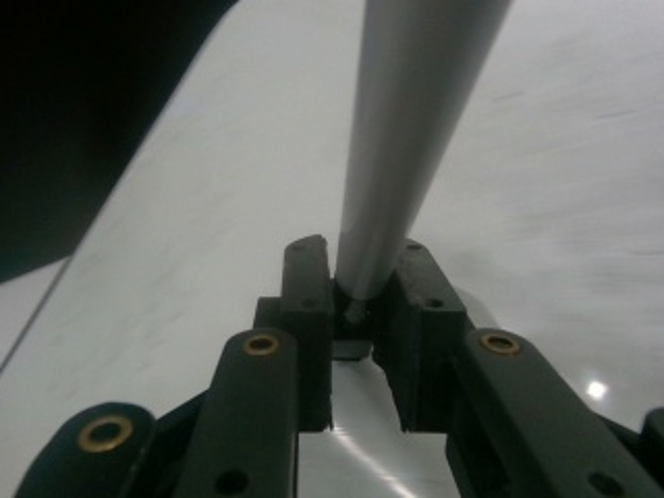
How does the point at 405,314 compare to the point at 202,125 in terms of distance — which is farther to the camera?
the point at 202,125

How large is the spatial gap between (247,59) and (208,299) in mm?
118

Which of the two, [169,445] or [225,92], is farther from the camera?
[225,92]

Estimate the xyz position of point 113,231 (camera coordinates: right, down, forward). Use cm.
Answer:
(-10.4, -0.8, 21.0)

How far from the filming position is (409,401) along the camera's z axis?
0.252 ft

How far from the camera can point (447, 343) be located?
74 millimetres

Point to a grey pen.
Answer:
[397, 135]

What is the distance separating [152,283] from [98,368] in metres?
0.041

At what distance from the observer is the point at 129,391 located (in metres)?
0.163

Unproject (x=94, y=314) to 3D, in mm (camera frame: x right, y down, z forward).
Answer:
(-104, 29, 193)

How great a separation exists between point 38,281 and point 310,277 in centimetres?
37.3

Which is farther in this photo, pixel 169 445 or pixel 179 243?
pixel 179 243

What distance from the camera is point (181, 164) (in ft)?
0.659

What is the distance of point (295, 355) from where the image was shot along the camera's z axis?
68mm

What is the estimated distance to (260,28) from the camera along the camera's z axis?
0.693 feet

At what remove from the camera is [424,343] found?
2.90 inches

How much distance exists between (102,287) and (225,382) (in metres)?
0.163

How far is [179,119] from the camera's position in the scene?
21.9cm
